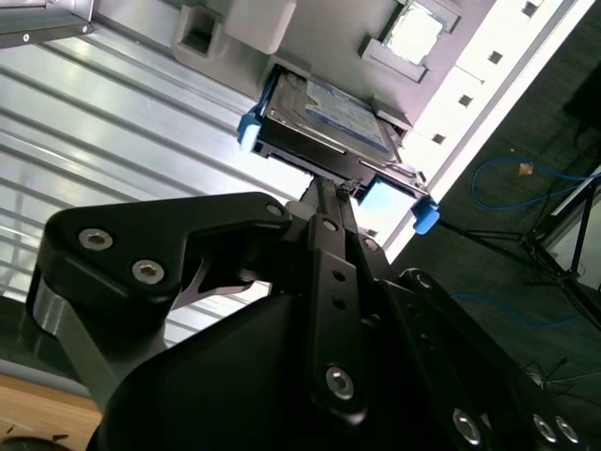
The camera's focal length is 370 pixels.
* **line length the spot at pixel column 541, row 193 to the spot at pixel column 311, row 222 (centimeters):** 140
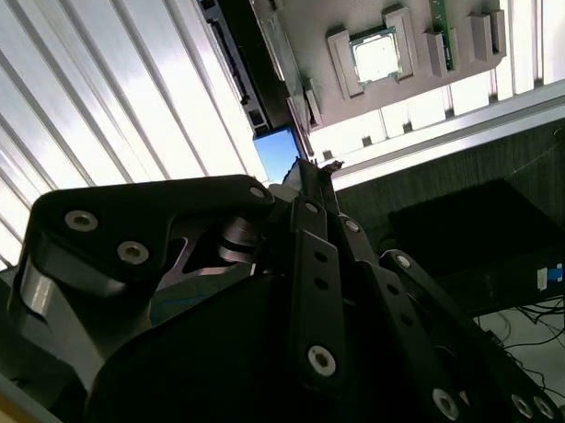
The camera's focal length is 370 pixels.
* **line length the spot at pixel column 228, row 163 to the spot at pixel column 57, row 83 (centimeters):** 17
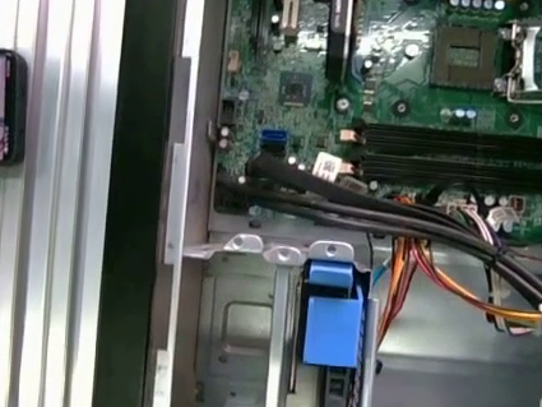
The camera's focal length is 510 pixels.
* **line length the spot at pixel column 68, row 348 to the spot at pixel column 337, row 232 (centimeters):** 21
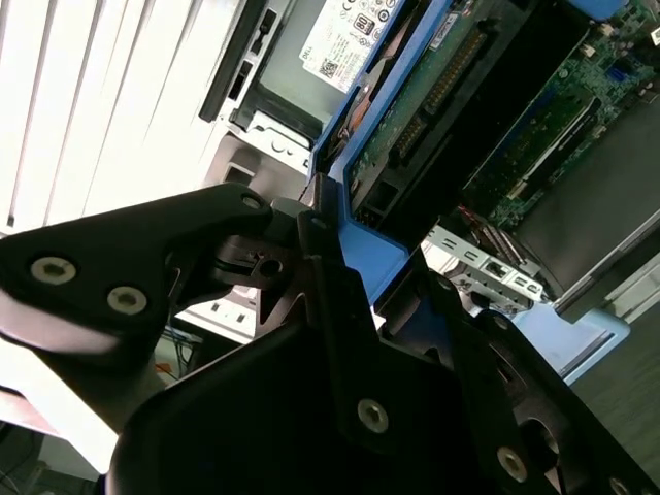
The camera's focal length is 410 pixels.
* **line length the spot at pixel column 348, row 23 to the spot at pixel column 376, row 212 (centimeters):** 18
